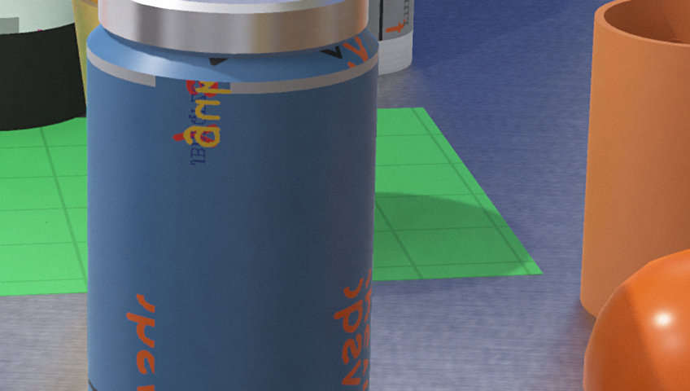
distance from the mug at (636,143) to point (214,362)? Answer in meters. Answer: 0.214 m
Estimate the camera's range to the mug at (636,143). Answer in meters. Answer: 0.976 m
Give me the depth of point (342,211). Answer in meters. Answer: 0.821 m
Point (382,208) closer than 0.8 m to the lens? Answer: no
